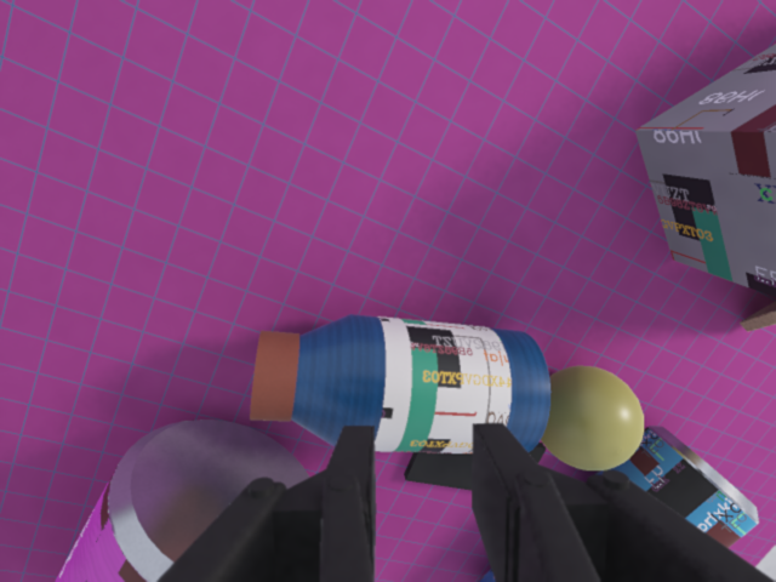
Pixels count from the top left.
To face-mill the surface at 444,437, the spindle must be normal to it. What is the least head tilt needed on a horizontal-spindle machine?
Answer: 77°
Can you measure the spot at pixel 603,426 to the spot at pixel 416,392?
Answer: 80 millimetres
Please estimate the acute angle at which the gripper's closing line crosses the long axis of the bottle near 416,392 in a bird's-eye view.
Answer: 11°
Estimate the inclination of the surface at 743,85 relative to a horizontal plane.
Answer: 90°
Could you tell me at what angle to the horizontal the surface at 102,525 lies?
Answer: 63°
